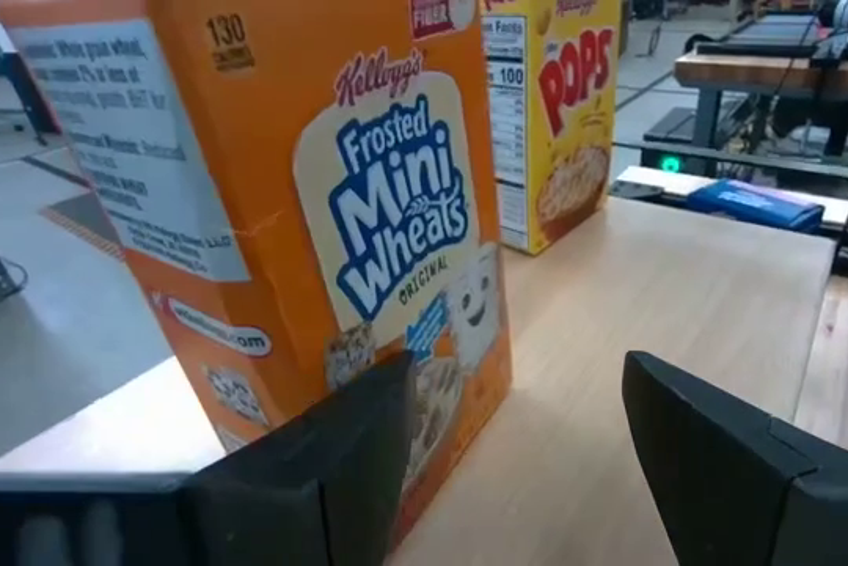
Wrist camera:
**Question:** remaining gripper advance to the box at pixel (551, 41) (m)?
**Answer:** Roughly 0.118m.

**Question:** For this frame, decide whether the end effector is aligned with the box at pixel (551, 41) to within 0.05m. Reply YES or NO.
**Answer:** NO.

